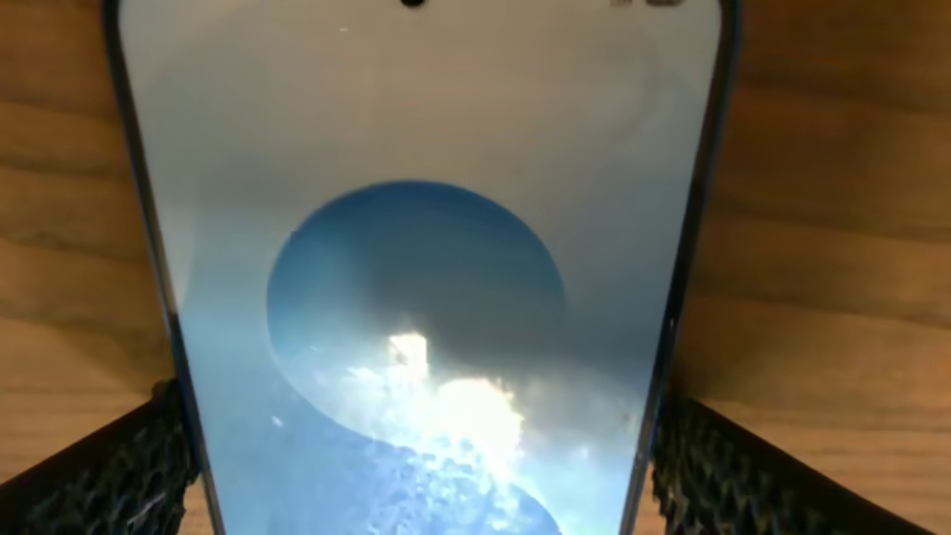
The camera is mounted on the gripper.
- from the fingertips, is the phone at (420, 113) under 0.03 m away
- No
